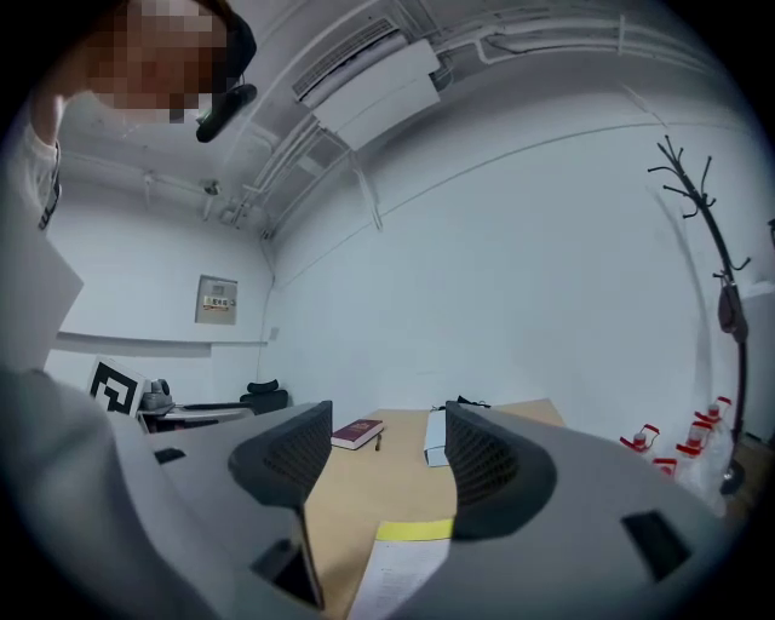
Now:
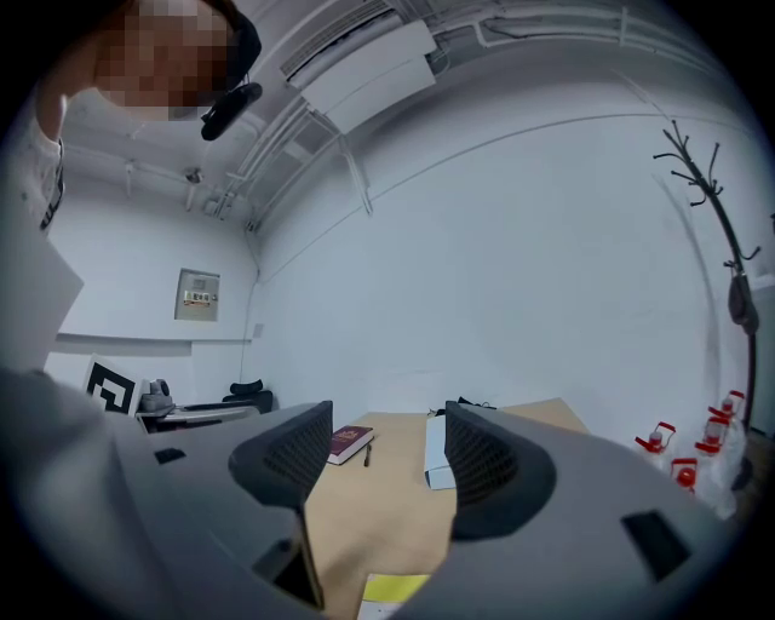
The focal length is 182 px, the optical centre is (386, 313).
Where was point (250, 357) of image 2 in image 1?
[266, 359]
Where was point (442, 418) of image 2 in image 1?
[442, 414]
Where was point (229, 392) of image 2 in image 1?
[246, 391]
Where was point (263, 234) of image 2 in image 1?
[278, 242]
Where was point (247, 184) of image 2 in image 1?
[263, 196]
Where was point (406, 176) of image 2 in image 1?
[412, 193]
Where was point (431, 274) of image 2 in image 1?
[435, 286]
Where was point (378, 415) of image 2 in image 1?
[386, 411]
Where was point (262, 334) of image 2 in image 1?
[277, 337]
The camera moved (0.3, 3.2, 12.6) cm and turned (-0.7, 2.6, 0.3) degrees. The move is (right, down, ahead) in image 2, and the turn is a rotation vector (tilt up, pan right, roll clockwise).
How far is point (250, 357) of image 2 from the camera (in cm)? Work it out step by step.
Match in image 1: (266, 359)
Lens distortion: too large to triangulate
Estimated depth ≈ 170.2 cm
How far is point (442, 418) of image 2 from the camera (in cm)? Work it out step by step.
Match in image 1: (442, 414)
Lens distortion: too large to triangulate
Estimated depth ≈ 60.3 cm
